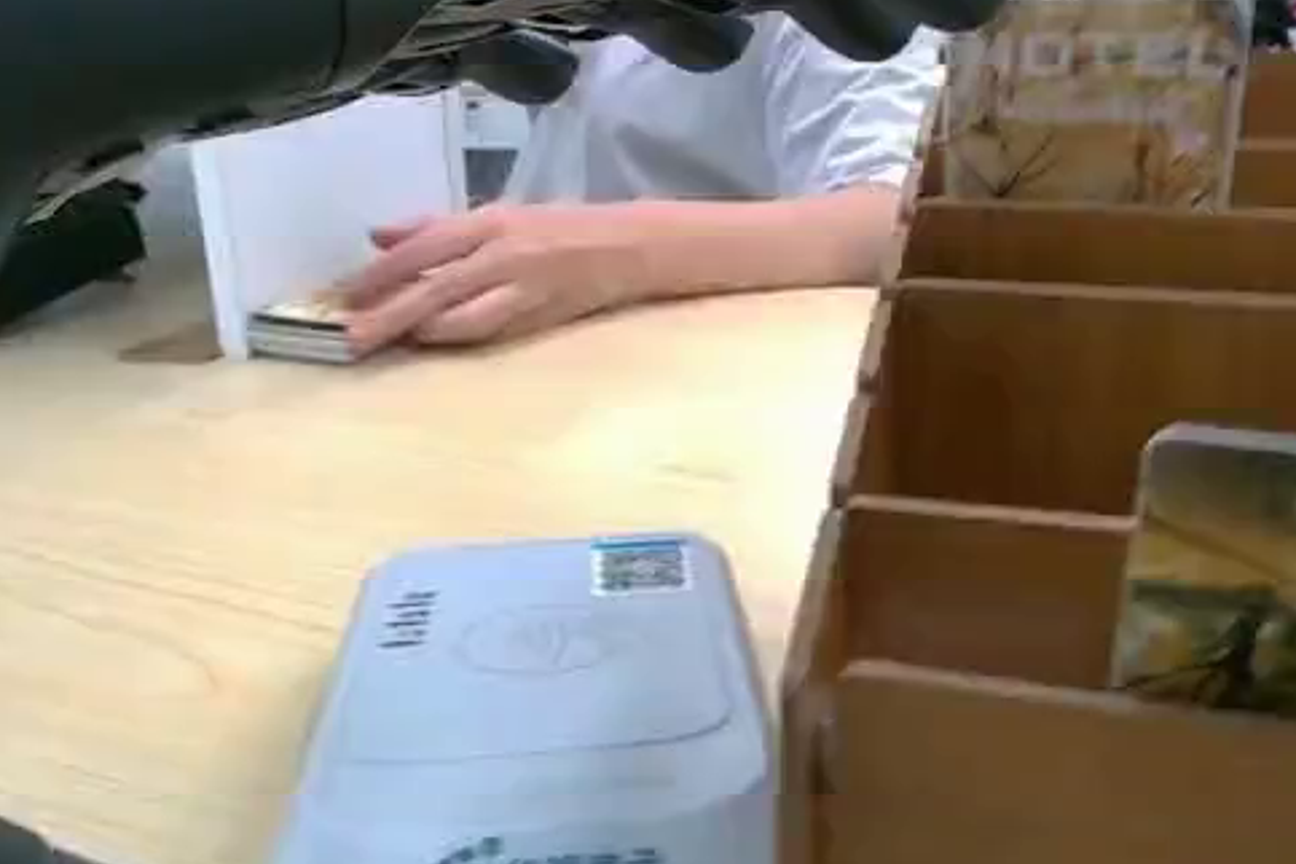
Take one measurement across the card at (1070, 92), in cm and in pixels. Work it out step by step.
Actual size ≈ 5.2 cm
Edges: (946, 87), (1238, 100)
Apparent size = √((1238 − 946)² + (100 − 87)²) = 292 px
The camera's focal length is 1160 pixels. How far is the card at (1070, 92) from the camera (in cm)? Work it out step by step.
Depth = focal length × actual size / apparent size = 1160 × 5.2 / 292 = 20.7 cm
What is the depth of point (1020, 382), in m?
0.20
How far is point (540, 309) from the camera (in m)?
0.55
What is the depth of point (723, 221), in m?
0.61
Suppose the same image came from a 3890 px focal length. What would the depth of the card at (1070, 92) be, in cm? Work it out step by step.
Depth = focal length × actual size / apparent size = 3890 × 5.2 / 292 = 69.3 cm
